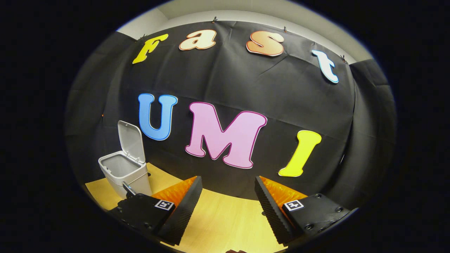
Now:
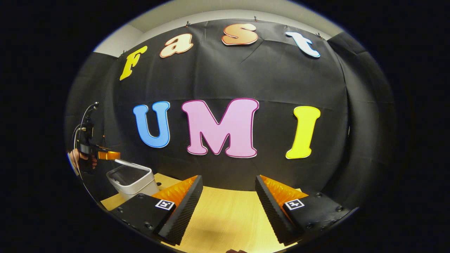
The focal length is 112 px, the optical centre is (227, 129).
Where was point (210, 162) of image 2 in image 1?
[205, 164]
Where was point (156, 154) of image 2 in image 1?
[152, 145]
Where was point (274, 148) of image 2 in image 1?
[269, 164]
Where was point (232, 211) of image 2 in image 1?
[214, 213]
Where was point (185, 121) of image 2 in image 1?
[189, 120]
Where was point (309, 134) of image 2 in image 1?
[305, 157]
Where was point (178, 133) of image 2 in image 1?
[179, 130]
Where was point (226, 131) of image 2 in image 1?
[229, 140]
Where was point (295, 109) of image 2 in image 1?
[299, 132]
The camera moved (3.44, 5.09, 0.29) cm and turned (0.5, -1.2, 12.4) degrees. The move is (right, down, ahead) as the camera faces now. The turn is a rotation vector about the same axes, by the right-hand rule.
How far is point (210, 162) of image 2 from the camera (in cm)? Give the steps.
In image 1: (205, 164)
Lens distortion: too large to triangulate
Depth ~ 65.8 cm
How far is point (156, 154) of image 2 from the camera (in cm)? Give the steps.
In image 1: (152, 145)
Lens distortion: too large to triangulate
Depth ~ 72.0 cm
